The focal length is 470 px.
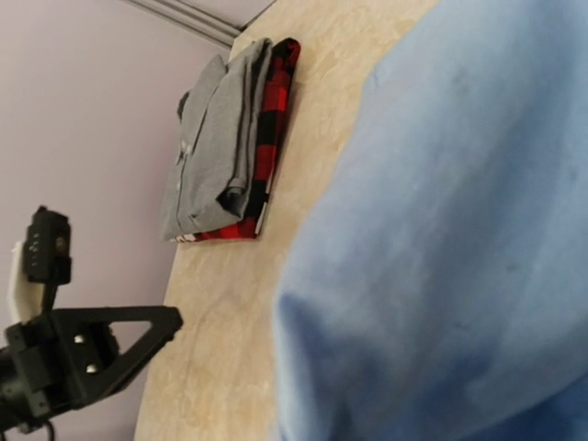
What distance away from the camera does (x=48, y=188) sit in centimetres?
65.6

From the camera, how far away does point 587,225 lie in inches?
6.10

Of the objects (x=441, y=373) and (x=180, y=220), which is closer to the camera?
(x=441, y=373)

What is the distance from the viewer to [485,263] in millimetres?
164

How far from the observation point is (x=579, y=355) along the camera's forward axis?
0.491 ft

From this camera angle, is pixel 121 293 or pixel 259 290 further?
pixel 121 293

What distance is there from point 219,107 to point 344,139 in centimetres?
18.5

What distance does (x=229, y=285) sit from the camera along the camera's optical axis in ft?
1.654

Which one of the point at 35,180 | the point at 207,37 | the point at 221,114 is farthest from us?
the point at 207,37

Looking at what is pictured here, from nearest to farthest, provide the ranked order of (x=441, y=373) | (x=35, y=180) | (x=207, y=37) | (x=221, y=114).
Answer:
(x=441, y=373), (x=221, y=114), (x=35, y=180), (x=207, y=37)

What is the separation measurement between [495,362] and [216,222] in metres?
0.361

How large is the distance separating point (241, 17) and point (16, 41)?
0.368m

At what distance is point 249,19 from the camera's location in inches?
29.99

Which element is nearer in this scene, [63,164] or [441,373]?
[441,373]

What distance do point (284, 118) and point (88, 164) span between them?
1.175 feet

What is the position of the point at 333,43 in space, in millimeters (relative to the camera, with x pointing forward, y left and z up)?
(457, -45, 180)

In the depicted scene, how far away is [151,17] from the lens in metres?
0.761

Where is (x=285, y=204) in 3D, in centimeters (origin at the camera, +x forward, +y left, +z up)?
(44.7, 0.4, 1.6)

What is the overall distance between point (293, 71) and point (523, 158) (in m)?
0.393

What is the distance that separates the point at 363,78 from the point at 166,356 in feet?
1.456

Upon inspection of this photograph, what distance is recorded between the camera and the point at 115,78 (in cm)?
72.1

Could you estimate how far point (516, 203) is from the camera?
6.48 inches

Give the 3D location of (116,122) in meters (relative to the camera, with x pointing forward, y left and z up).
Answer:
(0.718, 0.278, 0.158)
